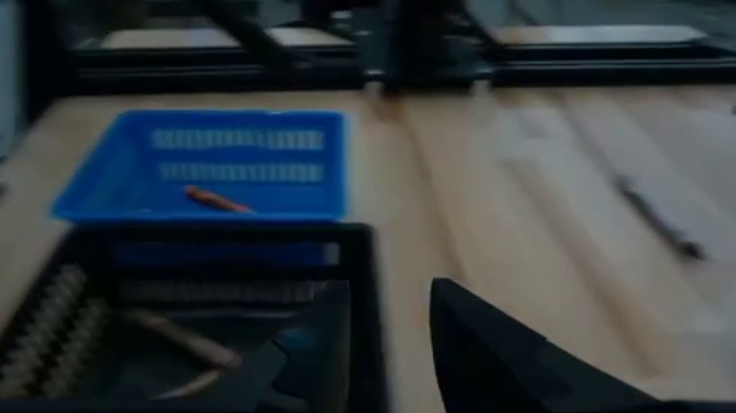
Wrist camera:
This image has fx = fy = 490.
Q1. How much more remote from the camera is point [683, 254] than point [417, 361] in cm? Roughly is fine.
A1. 7 centimetres.

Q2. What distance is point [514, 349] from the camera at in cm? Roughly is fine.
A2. 7 centimetres.

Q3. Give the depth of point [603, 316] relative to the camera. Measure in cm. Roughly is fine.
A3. 27 centimetres.

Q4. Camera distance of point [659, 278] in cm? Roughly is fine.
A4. 30 centimetres.

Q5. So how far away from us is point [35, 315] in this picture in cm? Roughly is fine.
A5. 20 centimetres.

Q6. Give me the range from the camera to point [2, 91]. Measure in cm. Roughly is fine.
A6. 38 centimetres.

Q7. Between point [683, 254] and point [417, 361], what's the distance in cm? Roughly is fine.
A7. 20 centimetres.

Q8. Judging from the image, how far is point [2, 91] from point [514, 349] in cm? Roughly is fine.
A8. 45 centimetres.

